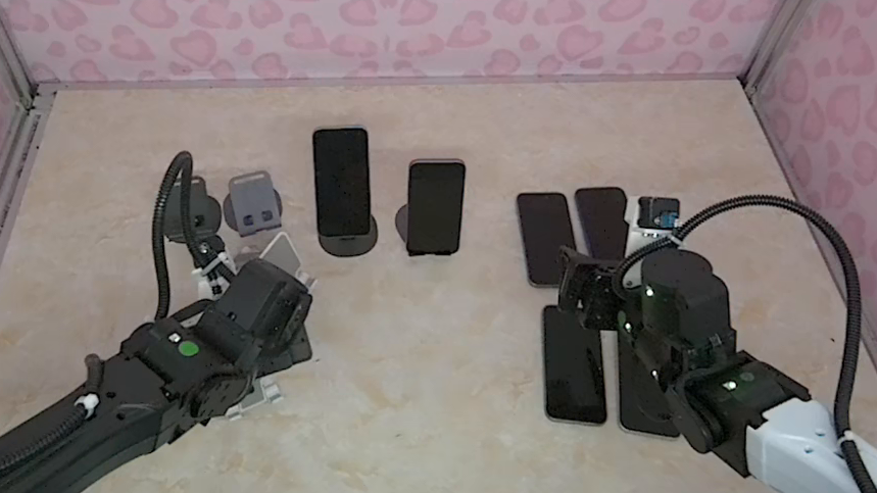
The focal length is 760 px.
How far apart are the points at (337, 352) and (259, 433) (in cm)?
13.0
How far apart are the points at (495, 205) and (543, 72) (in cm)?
29.4
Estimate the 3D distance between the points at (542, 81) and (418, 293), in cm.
45.3
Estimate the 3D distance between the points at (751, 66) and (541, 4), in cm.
38.2
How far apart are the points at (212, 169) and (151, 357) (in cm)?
56.4
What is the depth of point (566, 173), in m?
1.12
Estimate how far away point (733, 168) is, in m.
1.13
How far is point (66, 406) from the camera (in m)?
0.52
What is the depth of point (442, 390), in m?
0.91
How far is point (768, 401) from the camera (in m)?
0.60
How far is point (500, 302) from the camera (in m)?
0.99
